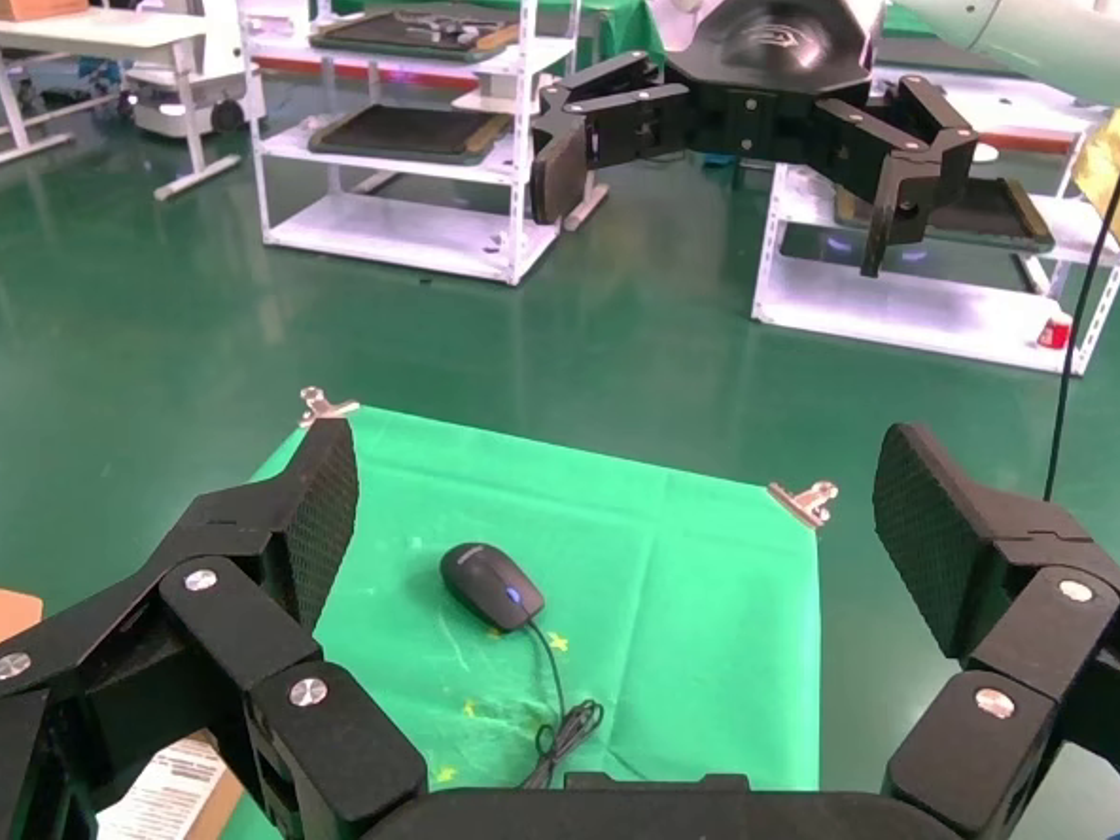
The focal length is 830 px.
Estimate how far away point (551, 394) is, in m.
2.21
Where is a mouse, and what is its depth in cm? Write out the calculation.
Position in the image: (483, 576)
Opposite edges: (453, 547), (527, 621)
Span in pixels = √((527 − 453)² + (621 − 547)²) = 105 px
Physical span ≈ 8.8 cm
Depth = focal length × physical span / span in pixels = 830 × 8.8 / 105 = 69.6 cm
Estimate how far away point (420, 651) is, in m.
0.66
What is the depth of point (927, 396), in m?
2.27
